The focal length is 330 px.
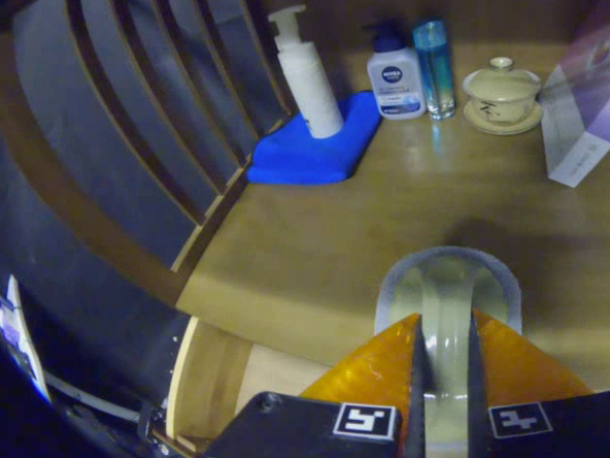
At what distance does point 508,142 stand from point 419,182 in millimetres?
105

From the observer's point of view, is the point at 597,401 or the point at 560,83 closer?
the point at 597,401

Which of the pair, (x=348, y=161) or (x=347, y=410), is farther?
(x=348, y=161)

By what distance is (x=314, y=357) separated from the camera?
23.0cm

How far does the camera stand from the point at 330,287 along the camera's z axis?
0.262 m

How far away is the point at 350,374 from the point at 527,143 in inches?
11.72

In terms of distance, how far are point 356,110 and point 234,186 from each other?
0.589ft

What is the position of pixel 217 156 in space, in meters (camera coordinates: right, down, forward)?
(-0.107, -0.088, 0.369)

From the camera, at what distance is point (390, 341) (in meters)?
0.123

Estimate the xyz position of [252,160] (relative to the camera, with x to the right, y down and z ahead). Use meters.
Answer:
(-0.067, -0.089, 0.393)

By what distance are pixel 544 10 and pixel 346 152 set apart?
0.273 m

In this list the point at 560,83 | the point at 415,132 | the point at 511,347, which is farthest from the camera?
the point at 415,132

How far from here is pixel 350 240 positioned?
11.07 inches

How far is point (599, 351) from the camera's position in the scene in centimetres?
13.2

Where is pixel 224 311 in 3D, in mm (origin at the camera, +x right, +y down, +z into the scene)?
(-82, 86, 294)

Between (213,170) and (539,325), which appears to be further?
(213,170)

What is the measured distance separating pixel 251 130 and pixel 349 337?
30.3cm

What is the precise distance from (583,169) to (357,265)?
20.9 centimetres

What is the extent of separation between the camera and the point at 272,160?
37.2cm

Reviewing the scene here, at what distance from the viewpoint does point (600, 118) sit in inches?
5.84

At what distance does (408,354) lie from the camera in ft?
0.366

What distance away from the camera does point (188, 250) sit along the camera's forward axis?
1.112ft

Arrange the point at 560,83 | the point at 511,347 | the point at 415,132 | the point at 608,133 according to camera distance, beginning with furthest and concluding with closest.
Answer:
the point at 415,132
the point at 560,83
the point at 608,133
the point at 511,347
